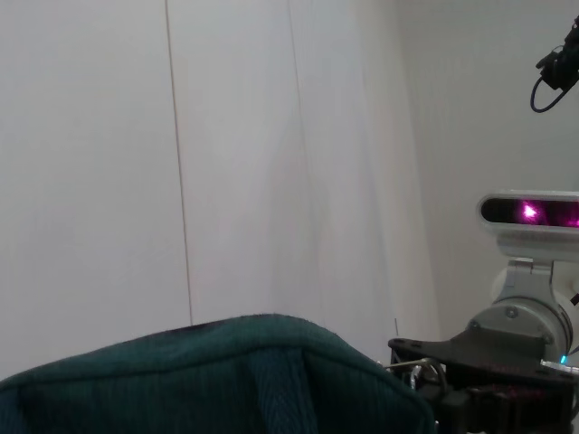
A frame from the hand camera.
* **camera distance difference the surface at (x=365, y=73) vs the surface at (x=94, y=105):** 80 centimeters
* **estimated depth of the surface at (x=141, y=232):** 66 centimeters
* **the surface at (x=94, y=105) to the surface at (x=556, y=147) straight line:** 133 centimeters
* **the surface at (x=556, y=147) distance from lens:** 154 centimeters
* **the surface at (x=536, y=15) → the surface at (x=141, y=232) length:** 142 centimeters
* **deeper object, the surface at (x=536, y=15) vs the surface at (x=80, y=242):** the surface at (x=536, y=15)
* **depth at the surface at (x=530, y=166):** 157 centimeters
